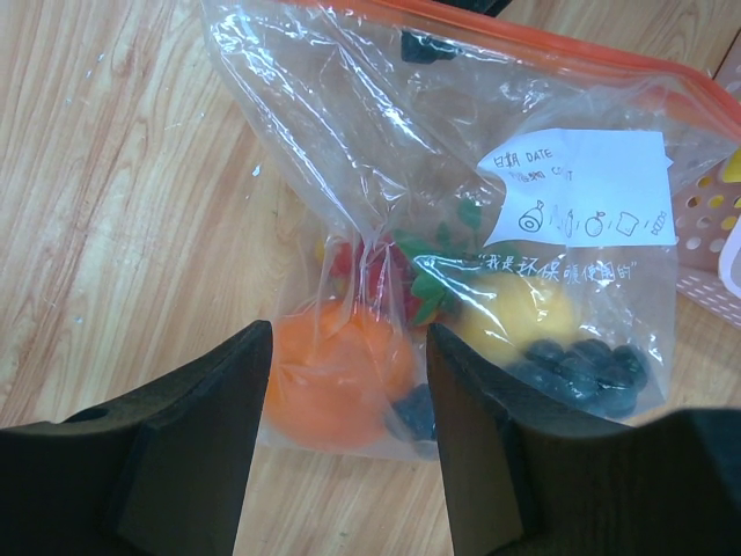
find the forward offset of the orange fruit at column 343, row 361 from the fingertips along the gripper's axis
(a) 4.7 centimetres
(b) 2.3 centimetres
b
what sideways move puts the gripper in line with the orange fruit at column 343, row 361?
0.5 centimetres to the left
